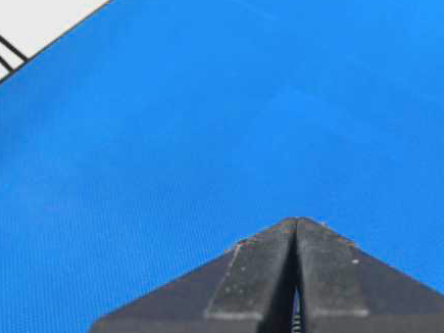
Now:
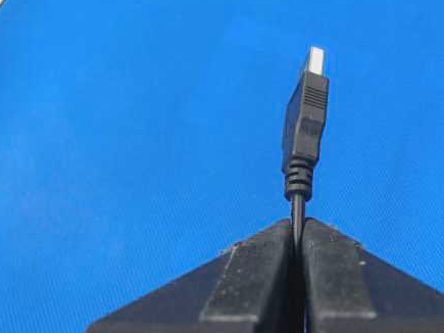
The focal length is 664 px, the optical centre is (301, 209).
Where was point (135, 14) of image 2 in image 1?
[196, 67]
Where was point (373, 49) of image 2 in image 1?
[409, 141]
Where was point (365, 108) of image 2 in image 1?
[398, 189]
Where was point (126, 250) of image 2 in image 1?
[153, 268]
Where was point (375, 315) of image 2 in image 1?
on the gripper
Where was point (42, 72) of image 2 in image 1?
[102, 95]
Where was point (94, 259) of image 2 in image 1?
[120, 270]
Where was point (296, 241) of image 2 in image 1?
on the gripper
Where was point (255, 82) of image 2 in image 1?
[299, 146]
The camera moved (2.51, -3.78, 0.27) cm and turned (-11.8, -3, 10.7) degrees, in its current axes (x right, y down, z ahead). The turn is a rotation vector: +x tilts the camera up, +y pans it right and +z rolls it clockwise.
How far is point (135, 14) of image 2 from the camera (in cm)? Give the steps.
In image 1: (196, 67)
Lens distortion: small
With the camera's turn undone = (196, 67) rotated by (11.8, 3, -10.7) degrees = (187, -61)
Parallax in y = -61 - 14 = -75 px
Pixels from centre = -61 - 209 = -270 px
Depth = (focal length * move down - pixels from centre * move ahead) / parallax = (664 * (-3.78) - (-270) * 0.27) / (-75) = (-2509.92 - (-72.9)) / (-75) = -2437.02 / (-75) = 32.5 cm
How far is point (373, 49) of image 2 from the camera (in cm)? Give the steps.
In image 1: (409, 141)
Lens distortion: small
With the camera's turn undone = (409, 141) rotated by (11.8, 3, -10.7) degrees = (422, -27)
Parallax in y = -27 - 49 = -76 px
Pixels from centre = -27 - 209 = -236 px
Depth = (focal length * move down - pixels from centre * move ahead) / parallax = (664 * (-3.78) - (-236) * 0.27) / (-76) = (-2509.92 - (-63.72)) / (-76) = -2446.2 / (-76) = 32.2 cm
